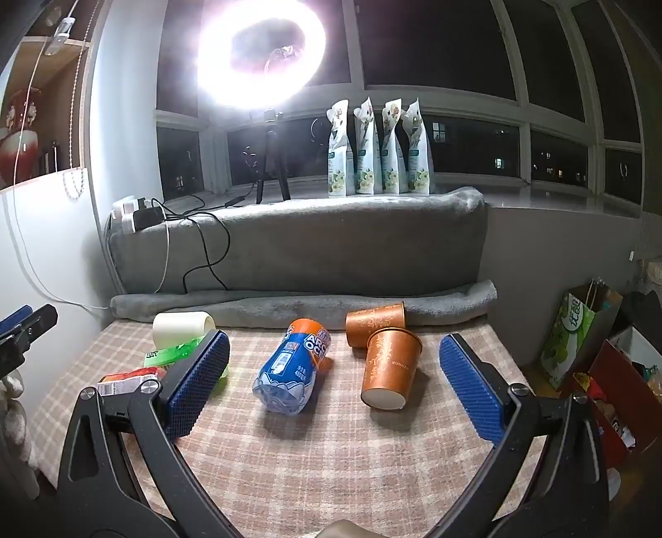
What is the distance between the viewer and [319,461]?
0.20m

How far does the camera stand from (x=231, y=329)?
43.3cm

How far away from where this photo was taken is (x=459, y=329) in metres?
0.37

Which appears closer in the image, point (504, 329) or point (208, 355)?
point (208, 355)

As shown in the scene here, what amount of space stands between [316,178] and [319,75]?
0.51 m

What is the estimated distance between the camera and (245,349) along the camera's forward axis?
0.38m

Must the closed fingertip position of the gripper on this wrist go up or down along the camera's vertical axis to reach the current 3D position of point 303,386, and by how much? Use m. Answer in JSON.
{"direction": "down", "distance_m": 0.100}

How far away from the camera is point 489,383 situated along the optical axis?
0.07m

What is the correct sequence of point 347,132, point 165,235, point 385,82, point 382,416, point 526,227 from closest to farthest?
point 382,416 < point 526,227 < point 165,235 < point 347,132 < point 385,82

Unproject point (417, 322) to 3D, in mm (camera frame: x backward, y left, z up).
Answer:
(-389, -138, -99)

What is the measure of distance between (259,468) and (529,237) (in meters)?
0.57

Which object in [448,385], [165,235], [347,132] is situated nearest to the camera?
[448,385]

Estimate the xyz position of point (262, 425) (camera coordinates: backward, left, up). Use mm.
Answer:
(-247, 82, -193)

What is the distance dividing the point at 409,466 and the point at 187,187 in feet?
4.02

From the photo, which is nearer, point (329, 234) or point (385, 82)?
point (329, 234)

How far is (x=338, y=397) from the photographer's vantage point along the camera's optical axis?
287 mm

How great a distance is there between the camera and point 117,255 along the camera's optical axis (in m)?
0.47

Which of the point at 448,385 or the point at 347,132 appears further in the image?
the point at 347,132

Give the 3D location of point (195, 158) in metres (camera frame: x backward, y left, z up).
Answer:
(-1.016, 0.653, 0.490)

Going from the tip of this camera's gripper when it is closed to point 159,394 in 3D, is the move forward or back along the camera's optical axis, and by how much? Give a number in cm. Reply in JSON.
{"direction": "back", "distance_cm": 6.9}

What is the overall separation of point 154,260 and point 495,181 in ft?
4.66

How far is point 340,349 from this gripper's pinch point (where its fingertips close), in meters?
0.26

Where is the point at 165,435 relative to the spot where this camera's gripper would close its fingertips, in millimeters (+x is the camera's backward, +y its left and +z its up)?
(85, 45, -9)

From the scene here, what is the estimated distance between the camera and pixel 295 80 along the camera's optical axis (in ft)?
1.34

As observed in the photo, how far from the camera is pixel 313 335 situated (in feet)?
1.06

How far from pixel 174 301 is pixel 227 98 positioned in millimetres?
440

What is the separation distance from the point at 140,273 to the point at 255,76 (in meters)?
0.51
